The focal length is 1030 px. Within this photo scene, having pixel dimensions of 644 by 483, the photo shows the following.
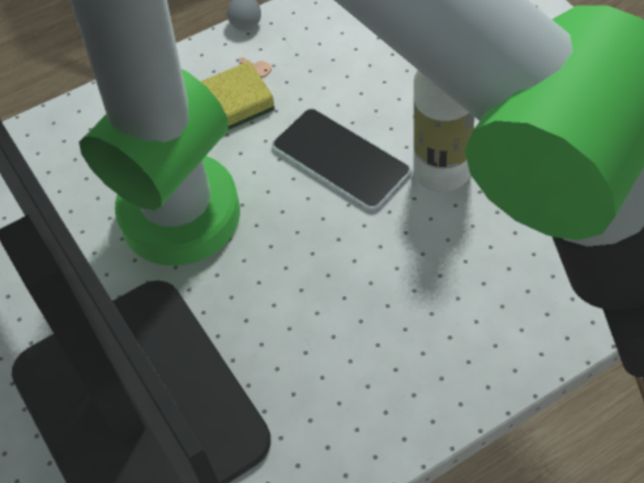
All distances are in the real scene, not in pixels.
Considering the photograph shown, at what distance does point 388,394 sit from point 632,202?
402 millimetres

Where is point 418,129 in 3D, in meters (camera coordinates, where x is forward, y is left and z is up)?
(0.998, -0.094, 0.109)

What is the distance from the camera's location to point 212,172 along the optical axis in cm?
105.1

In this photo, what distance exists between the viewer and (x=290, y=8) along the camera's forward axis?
1.22 meters

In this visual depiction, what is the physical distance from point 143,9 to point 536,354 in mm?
468

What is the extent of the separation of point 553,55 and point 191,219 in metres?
0.53

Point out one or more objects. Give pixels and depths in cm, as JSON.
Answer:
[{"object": "ball", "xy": [243, 13], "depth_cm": 117.5}, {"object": "monitor", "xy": [60, 407], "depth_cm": 94.8}, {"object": "phone", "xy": [341, 159], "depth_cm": 108.2}]

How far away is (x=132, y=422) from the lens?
909 millimetres

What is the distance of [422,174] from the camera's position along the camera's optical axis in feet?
3.44

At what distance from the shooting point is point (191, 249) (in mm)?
1011

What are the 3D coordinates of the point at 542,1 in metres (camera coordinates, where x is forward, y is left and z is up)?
(1.200, -0.261, 0.283)

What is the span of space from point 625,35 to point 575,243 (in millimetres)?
132

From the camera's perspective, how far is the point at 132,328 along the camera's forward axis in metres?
0.99

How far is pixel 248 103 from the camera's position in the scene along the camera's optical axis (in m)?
1.11

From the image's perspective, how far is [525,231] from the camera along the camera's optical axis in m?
1.03
